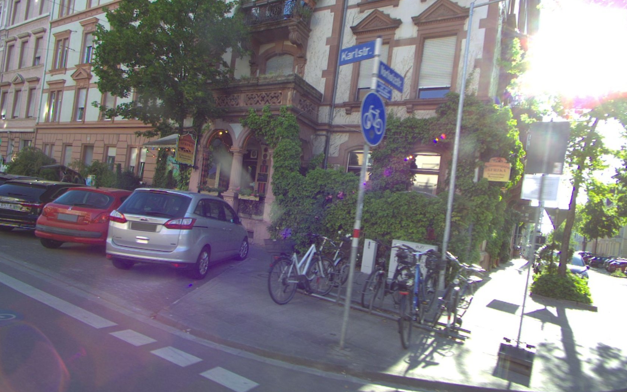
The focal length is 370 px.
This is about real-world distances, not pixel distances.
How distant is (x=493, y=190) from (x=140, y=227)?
969 cm

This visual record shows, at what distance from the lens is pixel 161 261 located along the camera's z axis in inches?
252

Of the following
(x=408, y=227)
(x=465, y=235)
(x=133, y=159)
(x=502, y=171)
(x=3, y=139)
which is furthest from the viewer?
(x=3, y=139)

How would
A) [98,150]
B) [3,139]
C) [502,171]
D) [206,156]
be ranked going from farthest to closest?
[3,139] > [98,150] > [206,156] > [502,171]

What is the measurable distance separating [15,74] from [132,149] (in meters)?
17.1

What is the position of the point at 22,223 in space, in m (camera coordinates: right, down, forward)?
(-6.85, 0.62, 8.61)

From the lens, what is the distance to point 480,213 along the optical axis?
10.9 m

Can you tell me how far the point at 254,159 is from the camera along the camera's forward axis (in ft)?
52.3

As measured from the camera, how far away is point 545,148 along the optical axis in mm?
4593

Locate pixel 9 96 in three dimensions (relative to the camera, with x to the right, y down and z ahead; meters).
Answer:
(-24.15, -7.57, 29.59)

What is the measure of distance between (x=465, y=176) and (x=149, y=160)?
618 inches

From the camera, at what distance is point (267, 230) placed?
40.3ft

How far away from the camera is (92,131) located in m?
22.7

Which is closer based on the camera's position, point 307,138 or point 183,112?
point 183,112

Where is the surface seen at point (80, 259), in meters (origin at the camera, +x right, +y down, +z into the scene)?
(-4.90, 1.30, 7.67)

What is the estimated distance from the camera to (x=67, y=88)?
2478 centimetres

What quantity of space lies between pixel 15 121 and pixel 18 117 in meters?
0.57

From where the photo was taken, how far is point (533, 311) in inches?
310

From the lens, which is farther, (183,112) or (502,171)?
(183,112)

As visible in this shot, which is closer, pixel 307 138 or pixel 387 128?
pixel 387 128

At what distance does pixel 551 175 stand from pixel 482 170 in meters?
7.30

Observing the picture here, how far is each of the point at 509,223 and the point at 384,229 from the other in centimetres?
1627

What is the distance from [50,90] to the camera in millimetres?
26011
